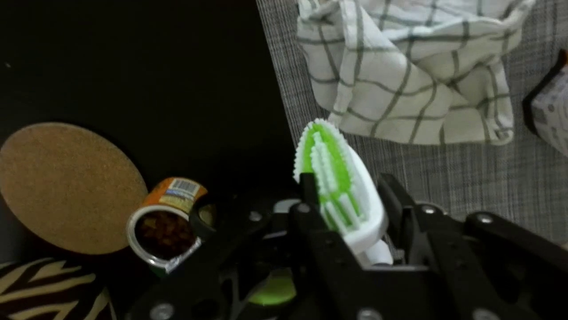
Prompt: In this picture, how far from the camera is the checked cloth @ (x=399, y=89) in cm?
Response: Relative to the camera, the checked cloth @ (x=399, y=89) sits at a depth of 25.7 cm.

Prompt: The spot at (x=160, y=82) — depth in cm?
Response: The distance between the camera and the spot at (x=160, y=82) comes out to 34.5 cm.

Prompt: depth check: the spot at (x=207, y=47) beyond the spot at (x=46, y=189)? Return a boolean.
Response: false

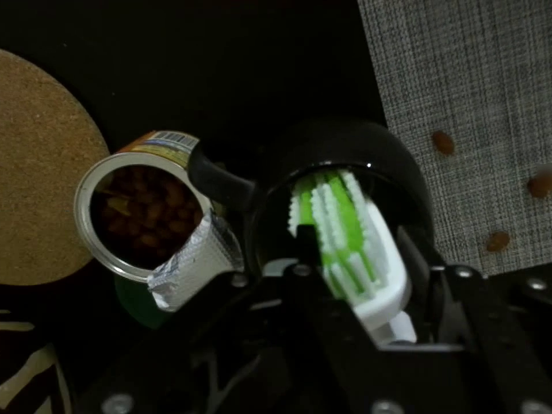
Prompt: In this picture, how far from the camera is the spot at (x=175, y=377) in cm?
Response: Relative to the camera, the spot at (x=175, y=377) sits at a depth of 8.5 cm.

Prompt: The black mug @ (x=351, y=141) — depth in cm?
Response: The distance between the camera and the black mug @ (x=351, y=141) comes out to 18.8 cm.

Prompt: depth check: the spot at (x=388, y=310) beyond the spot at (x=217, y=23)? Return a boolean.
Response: false

